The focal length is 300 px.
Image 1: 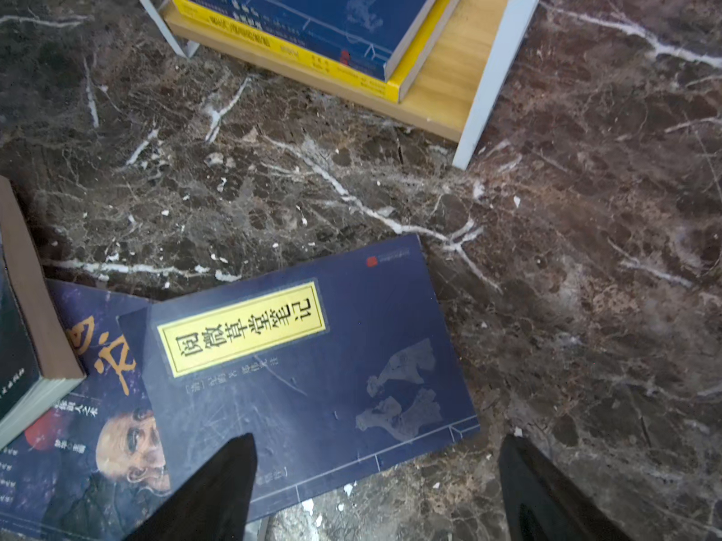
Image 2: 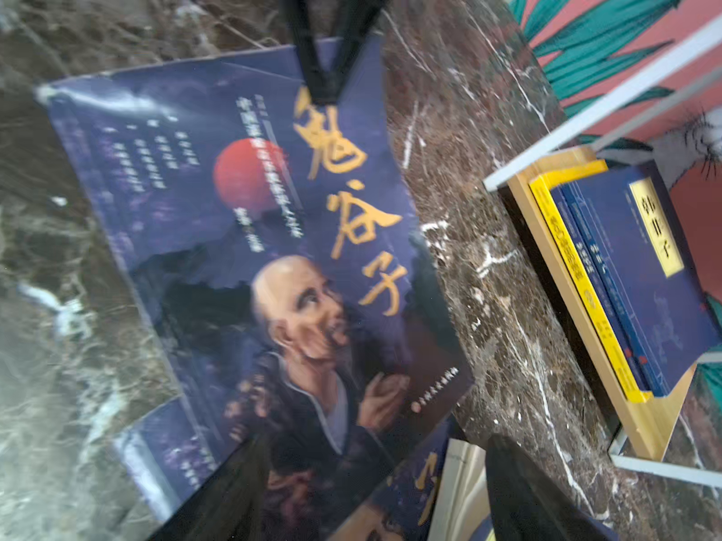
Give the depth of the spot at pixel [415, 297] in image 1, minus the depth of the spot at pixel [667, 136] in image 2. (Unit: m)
-0.207 metres
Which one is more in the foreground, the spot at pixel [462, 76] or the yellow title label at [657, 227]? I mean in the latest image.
The yellow title label at [657, 227]
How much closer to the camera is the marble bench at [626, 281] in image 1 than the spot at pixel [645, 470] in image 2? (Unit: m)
0.046 metres
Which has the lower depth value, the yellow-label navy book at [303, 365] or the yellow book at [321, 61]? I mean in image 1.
The yellow-label navy book
